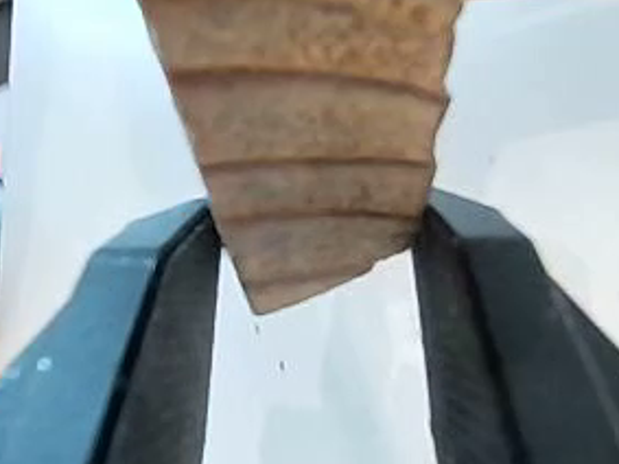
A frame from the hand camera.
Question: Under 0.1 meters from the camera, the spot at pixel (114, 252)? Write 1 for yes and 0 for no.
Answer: 1

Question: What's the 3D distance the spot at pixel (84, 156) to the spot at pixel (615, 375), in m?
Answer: 0.242 meters

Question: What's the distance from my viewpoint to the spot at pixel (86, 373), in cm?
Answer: 6.6 centimeters

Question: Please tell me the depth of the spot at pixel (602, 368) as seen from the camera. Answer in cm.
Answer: 6.5 centimeters

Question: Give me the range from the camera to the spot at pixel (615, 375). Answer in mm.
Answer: 64 millimeters

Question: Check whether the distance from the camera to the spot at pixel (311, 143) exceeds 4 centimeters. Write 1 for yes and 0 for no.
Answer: 1

